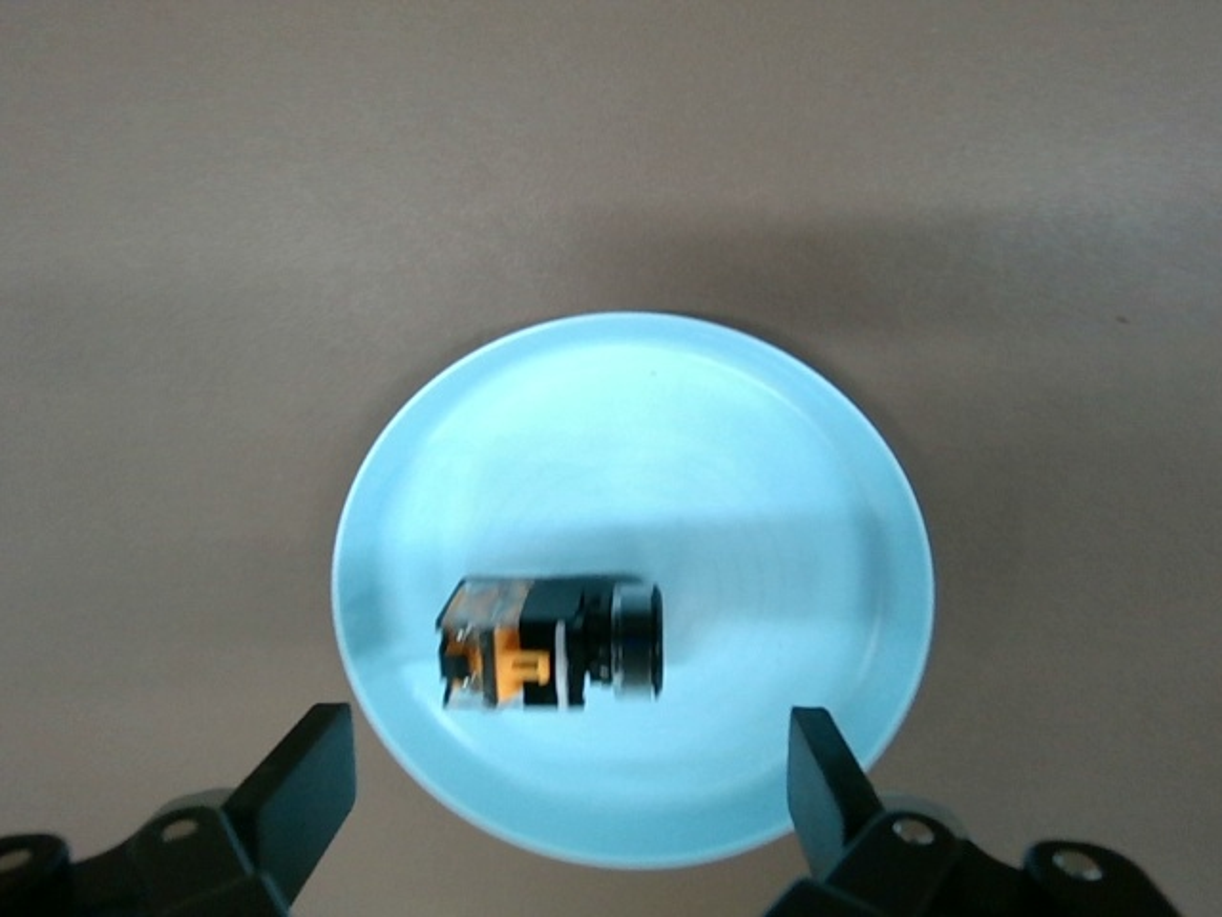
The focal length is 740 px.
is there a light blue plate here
Yes.
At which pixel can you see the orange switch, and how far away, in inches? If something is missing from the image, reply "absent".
(550, 648), 8 in
